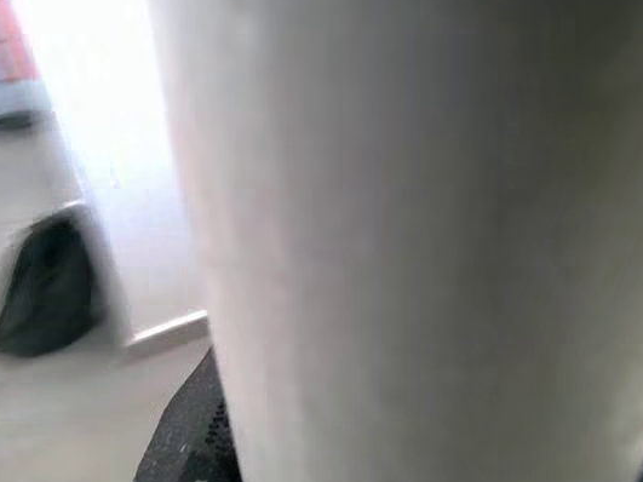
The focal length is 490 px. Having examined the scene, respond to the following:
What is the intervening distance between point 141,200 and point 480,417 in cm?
97.5

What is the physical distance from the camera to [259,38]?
5.6 centimetres

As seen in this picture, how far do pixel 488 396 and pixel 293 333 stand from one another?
0.086ft

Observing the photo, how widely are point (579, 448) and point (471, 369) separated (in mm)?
21

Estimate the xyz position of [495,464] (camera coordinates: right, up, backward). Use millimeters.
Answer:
(24, -30, -65)

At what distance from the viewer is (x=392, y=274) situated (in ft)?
0.19

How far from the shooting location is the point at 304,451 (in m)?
0.07

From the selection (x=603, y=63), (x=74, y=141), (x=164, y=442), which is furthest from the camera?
(x=74, y=141)

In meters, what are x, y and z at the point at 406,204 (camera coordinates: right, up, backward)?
(0.010, 0.004, -0.055)

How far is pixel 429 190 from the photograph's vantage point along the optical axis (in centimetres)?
5.5

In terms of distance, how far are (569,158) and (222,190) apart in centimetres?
4.2

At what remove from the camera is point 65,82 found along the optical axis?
83.0cm

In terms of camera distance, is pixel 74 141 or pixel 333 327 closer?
pixel 333 327

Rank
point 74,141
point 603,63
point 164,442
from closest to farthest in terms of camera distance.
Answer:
point 603,63, point 164,442, point 74,141

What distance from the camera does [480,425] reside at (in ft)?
0.21

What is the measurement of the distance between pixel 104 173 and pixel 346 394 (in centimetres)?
94.0

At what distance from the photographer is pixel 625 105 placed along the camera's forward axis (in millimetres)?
52

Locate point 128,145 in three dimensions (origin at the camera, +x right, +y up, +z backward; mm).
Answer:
(-350, 173, -910)

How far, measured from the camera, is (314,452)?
0.07 meters

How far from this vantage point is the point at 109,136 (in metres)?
0.89

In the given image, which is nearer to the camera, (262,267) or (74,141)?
(262,267)

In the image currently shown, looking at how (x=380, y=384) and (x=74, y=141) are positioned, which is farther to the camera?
(x=74, y=141)

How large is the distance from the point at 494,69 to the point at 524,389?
0.127 feet
